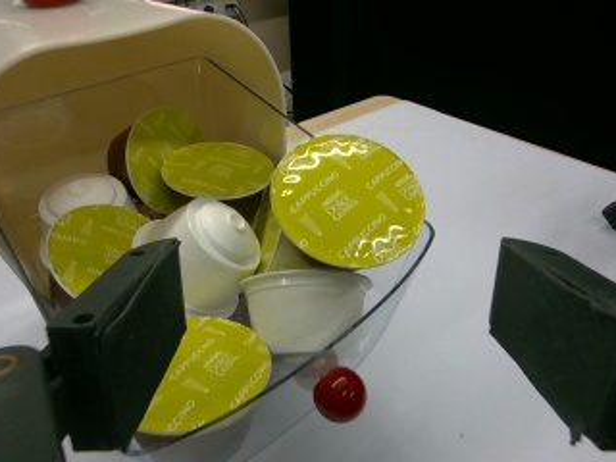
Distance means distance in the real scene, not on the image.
### Could you work out the distance between pixel (274, 282) and pixel (347, 437)? No need to be exact.
about 5 in

### Quick check: how far is pixel (70, 255) from pixel (382, 368)? No need to be exact.
about 8 in

### Estimate depth: pixel (382, 368). No need to be exact.
about 11 in

